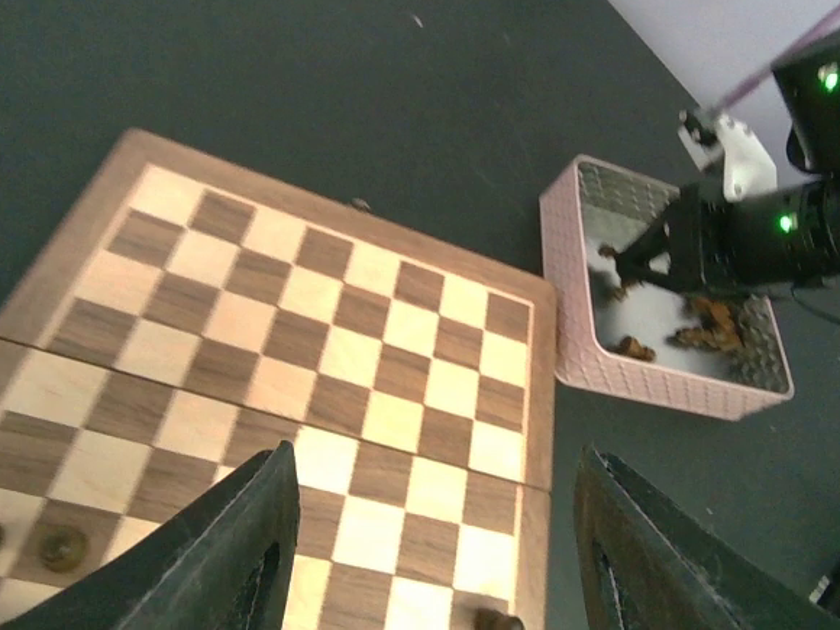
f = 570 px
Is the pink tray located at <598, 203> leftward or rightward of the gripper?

Right.

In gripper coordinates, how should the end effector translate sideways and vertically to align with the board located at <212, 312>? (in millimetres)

120 mm left; 68 mm down.

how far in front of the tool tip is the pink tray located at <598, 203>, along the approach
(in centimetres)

About 39.7 cm.

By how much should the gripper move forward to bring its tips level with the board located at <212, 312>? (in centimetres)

About 18.7 cm.

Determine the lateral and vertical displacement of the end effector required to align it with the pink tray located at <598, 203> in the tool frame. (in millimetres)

133 mm right; 74 mm down.

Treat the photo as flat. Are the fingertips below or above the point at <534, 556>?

Above.

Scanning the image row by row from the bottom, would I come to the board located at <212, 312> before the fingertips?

No.

